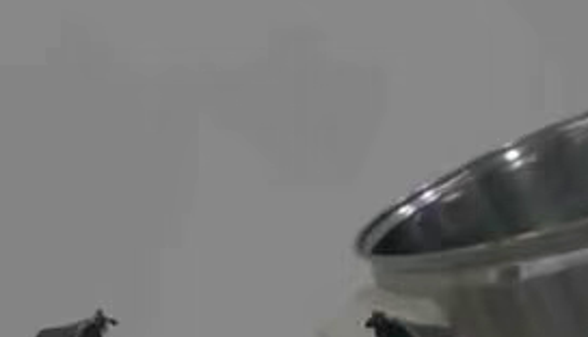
| camera depth of point x=301, y=137 | 26.8 inches |
| point x=452, y=87 depth value | 28.5 inches |
| depth of point x=351, y=186 | 27.2 inches |
| estimated 3D distance, point x=301, y=137 to point x=565, y=106 | 10.8 inches |
| camera-to-point x=148, y=204 distance | 24.9 inches |
| point x=303, y=50 vs point x=526, y=301 nearer | Point x=526, y=301 |
| depth reading for point x=565, y=106 | 29.6 inches |
